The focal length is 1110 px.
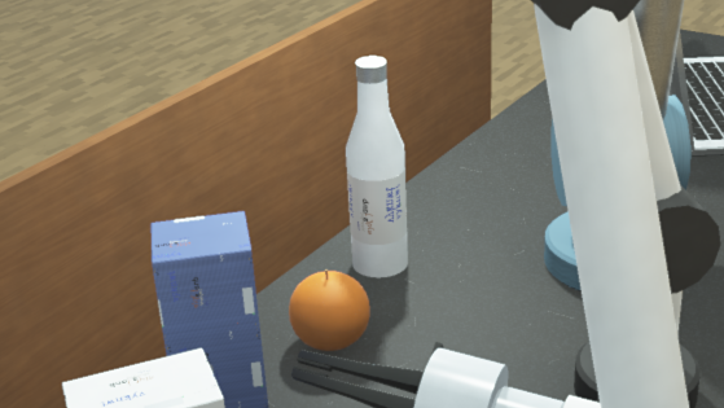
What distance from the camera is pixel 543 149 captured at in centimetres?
142.8

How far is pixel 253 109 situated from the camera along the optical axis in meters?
1.49

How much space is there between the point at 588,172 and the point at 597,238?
47mm

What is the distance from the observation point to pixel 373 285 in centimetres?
116.1

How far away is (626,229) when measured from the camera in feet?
2.52

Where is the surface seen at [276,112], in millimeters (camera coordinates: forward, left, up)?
(1536, 118, 127)

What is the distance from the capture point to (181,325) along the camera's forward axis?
34.28 inches

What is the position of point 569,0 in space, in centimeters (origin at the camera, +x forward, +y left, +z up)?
(75.1, -14.0, 13.8)

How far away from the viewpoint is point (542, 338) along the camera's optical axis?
1.06 m

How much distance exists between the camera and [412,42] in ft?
5.89

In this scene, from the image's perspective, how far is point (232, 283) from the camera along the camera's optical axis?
0.86 meters

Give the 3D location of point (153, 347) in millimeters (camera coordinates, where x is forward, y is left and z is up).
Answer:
(1436, 270, -186)

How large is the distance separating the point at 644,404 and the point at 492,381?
0.11 m

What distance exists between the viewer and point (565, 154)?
30.90 inches
